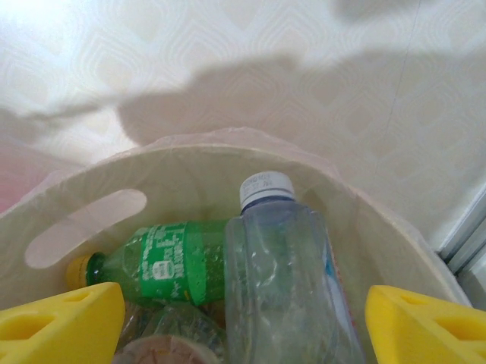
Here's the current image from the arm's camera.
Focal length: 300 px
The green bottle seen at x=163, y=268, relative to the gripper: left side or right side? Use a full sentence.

In the photo, the green bottle seen at x=163, y=268 is found to the left of the gripper.

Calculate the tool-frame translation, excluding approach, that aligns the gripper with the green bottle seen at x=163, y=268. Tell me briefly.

You'd move 0.050 meters left and 0.051 meters down.

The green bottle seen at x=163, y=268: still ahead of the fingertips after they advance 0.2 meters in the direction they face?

No

